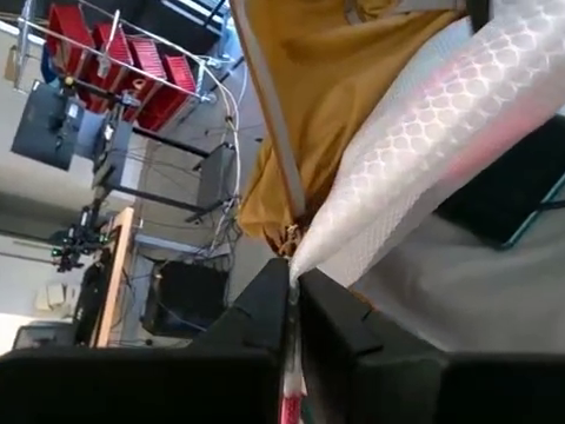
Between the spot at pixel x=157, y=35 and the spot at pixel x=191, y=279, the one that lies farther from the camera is the spot at pixel x=157, y=35.
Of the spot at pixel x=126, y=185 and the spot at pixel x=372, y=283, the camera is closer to the spot at pixel x=372, y=283.
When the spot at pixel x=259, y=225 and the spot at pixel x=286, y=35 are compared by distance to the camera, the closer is the spot at pixel x=286, y=35.
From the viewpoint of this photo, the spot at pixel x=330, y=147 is 14.9 inches away.
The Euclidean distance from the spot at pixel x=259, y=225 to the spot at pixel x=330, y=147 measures 5.5 inches.
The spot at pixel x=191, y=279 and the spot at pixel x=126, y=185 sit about 35.5 inches from each other.
